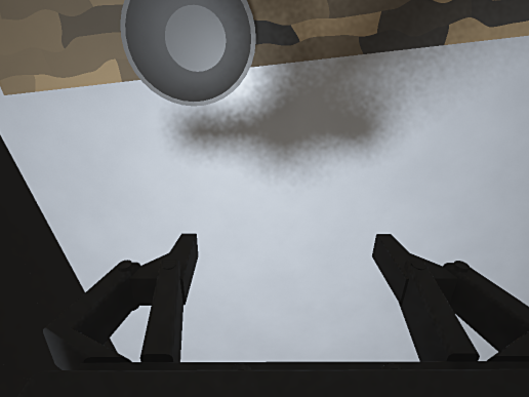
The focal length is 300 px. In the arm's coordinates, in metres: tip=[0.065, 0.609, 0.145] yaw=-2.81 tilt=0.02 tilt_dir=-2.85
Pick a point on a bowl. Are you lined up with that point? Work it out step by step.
Bowl: pixel (188, 32)
Spot straight below the gripper: (266, 146)
Error right in the image ≈ -0.059 m
Error up in the image ≈ 0.088 m
Image right, in the arm's axes = (cos(yaw), sin(yaw)) = (cos(-2.81), sin(-2.81)) = (-0.946, -0.326)
Image up, in the arm's axes = (-sin(yaw), cos(yaw)) = (0.326, -0.946)
Move = error right × image right + error up × image up = -0.059 × (-0.946, -0.326) + 0.088 × (0.326, -0.946) = (0.085, -0.064) m
New position = tip + move = (0.065, 0.609) + (0.085, -0.064) = (0.150, 0.545) m
Length of the move = √(0.085² + (-0.064)²) = 0.106 m
Lined up (within 0.02 m)? 0.106 ≥ 0.02, so no
